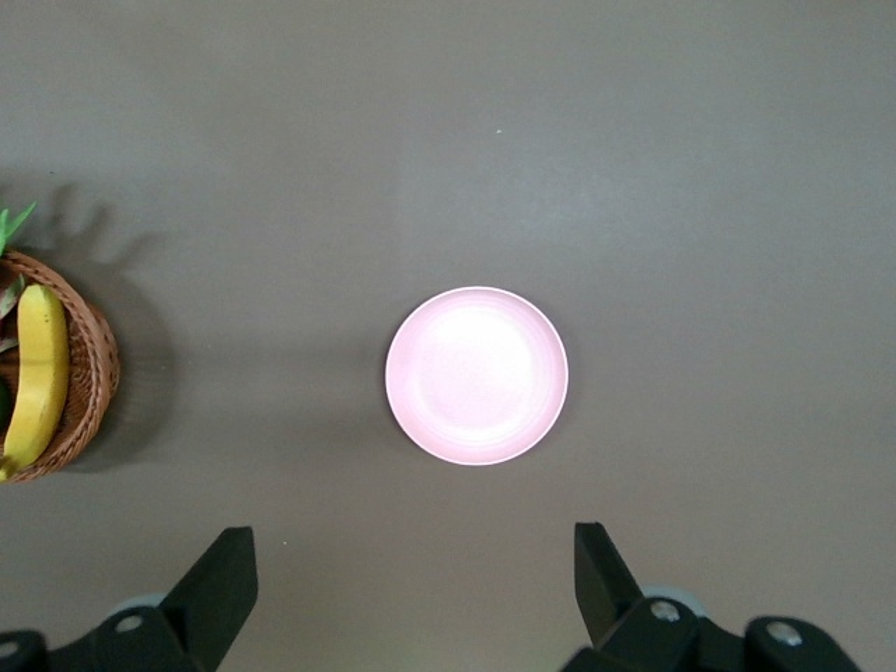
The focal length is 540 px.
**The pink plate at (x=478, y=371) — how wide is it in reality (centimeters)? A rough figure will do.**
About 20 centimeters

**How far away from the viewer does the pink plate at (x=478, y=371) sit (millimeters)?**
About 601 millimeters

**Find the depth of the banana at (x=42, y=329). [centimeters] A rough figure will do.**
About 54 centimeters

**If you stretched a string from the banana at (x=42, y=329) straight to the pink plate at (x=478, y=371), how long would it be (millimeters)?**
About 447 millimeters

